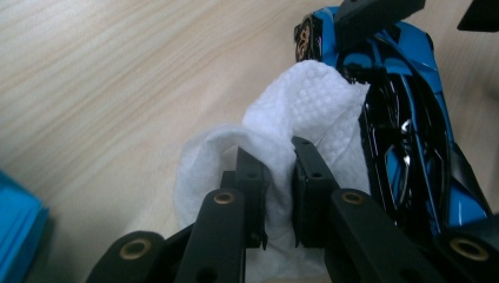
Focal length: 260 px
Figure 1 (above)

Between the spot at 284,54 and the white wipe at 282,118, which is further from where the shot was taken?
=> The spot at 284,54
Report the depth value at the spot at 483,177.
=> About 0.136 m
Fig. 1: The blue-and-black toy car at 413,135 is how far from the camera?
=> About 0.095 m
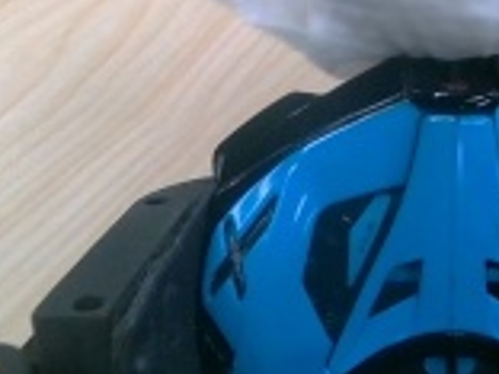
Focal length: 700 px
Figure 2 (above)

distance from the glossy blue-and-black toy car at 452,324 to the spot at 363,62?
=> About 0.039 m
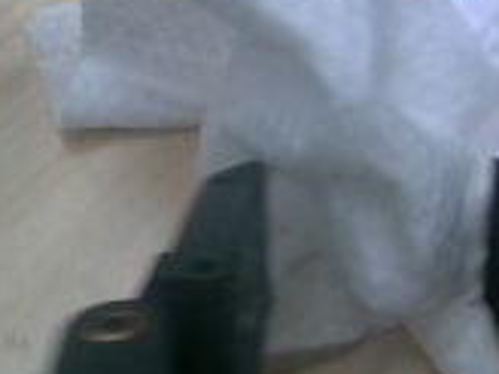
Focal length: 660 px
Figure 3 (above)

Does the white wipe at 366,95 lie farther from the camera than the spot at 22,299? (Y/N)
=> N
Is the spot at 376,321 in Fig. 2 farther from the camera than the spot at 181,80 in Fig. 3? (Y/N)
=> N
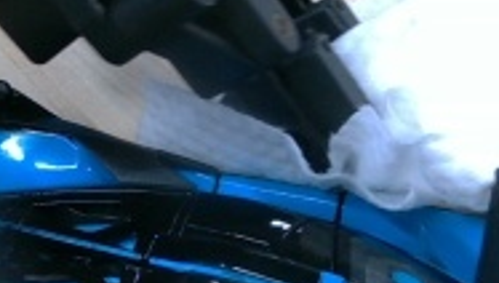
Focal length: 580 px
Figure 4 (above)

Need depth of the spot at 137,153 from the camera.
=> About 0.115 m
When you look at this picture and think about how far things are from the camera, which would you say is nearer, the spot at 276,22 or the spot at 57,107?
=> The spot at 276,22
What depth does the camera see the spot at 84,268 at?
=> About 0.092 m
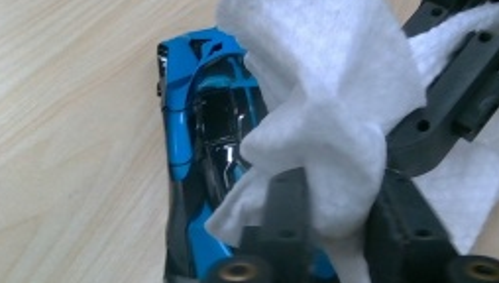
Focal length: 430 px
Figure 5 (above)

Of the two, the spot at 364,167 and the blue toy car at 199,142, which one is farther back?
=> The blue toy car at 199,142
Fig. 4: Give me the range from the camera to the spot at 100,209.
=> About 0.102 m
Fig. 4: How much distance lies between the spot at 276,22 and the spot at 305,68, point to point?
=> About 0.011 m
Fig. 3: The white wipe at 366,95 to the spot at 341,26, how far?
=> About 0.009 m
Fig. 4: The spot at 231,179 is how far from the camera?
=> About 0.116 m
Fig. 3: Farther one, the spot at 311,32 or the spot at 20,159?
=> The spot at 20,159
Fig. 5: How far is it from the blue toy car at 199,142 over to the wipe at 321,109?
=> About 0.081 m
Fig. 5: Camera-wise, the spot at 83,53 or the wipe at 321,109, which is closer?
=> The wipe at 321,109
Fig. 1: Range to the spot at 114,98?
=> About 0.117 m
